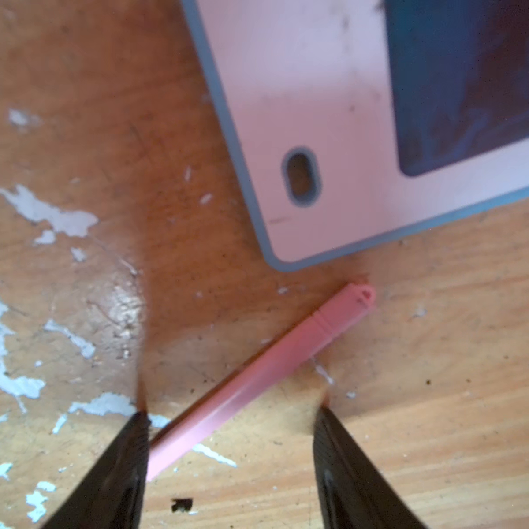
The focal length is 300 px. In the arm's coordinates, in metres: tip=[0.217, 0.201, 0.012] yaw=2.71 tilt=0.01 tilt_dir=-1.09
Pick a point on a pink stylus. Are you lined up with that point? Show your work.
Pink stylus: pixel (259, 376)
Where the gripper would land: (236, 427)
Offset right in the picture ≈ 0.006 m
Offset up in the picture ≈ 0.021 m
Picture right, in the arm's axes = (cos(yaw), sin(yaw)) = (cos(2.71), sin(2.71)) = (-0.908, 0.418)
Picture up, in the arm's axes = (-sin(yaw), cos(yaw)) = (-0.418, -0.908)
Move = offset right × picture right + offset up × picture up = 0.006 × (-0.908, 0.418) + 0.021 × (-0.418, -0.908) = (-0.014, -0.017) m
Target = tip + move = (0.217, 0.201) + (-0.014, -0.017) = (0.203, 0.184) m
Distance to move = √((-0.014)² + (-0.017)²) = 0.022 m
Lined up (within 0.02 m)? 0.022 ≥ 0.02, so no
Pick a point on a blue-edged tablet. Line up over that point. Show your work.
Blue-edged tablet: pixel (323, 115)
Where the gripper would land: (236, 427)
Offset right in the picture ≈ 0.015 m
Offset up in the picture ≈ 0.085 m
Picture right, in the arm's axes = (cos(yaw), sin(yaw)) = (cos(2.71), sin(2.71)) = (-0.908, 0.418)
Picture up, in the arm's axes = (-sin(yaw), cos(yaw)) = (-0.418, -0.908)
Move = offset right × picture right + offset up × picture up = 0.015 × (-0.908, 0.418) + 0.085 × (-0.418, -0.908) = (-0.049, -0.071) m
Target = tip + move = (0.217, 0.201) + (-0.049, -0.071) = (0.168, 0.130) m
Distance to move = √((-0.049)² + (-0.071)²) = 0.086 m
Lined up already (within 0.02 m)? 0.086 ≥ 0.02, so no
